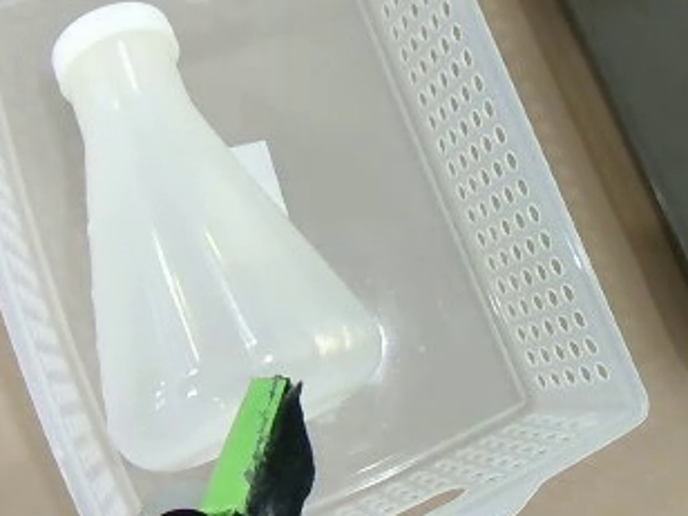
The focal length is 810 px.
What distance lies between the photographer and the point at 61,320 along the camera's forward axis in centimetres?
32.8

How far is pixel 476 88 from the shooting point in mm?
330

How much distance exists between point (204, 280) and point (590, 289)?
14.6 centimetres

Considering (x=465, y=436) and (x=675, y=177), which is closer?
(x=465, y=436)

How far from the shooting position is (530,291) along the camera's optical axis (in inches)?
13.54

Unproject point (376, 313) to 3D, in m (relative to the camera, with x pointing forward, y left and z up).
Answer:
(0.364, -0.014, -0.025)

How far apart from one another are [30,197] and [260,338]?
134 mm

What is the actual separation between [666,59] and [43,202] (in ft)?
1.115

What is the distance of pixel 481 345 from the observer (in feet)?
1.222

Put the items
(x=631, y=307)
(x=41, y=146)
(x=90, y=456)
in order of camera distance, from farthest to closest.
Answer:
1. (x=631, y=307)
2. (x=41, y=146)
3. (x=90, y=456)

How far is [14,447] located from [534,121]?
0.294 metres

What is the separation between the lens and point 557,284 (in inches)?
12.75

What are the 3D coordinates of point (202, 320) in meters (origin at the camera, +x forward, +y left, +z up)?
(0.268, 0.048, -0.021)

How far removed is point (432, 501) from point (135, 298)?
14.2 centimetres

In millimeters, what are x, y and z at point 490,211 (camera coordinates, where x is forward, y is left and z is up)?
(352, -64, 20)

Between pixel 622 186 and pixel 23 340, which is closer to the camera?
pixel 23 340

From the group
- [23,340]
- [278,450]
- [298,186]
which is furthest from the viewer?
[298,186]

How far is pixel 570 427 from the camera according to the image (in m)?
0.315

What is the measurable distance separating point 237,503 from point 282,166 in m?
0.264

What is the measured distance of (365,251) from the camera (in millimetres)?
367

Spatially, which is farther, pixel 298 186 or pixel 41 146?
pixel 298 186

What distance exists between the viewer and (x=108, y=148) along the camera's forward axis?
0.290 m

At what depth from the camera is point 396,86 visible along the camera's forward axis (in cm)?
38.2
